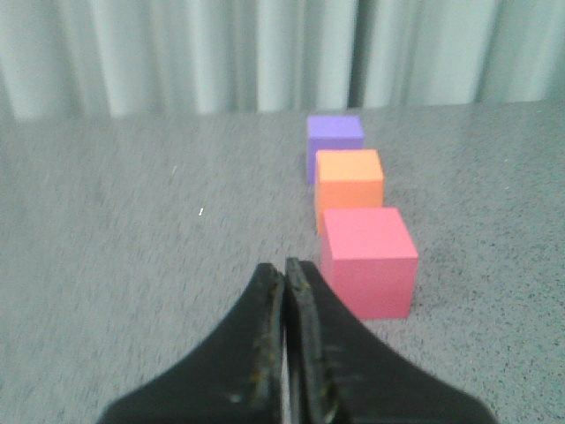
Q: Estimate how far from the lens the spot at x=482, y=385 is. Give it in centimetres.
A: That's 28.3 cm.
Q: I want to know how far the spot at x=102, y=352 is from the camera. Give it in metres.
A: Looks like 0.307 m.
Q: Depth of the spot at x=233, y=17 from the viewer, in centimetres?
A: Close to 64.9 cm.
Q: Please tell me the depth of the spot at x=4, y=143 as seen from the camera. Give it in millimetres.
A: 605 mm or so.
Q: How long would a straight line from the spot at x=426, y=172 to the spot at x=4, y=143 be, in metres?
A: It's about 0.567 m.
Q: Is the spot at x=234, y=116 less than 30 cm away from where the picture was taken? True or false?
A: false
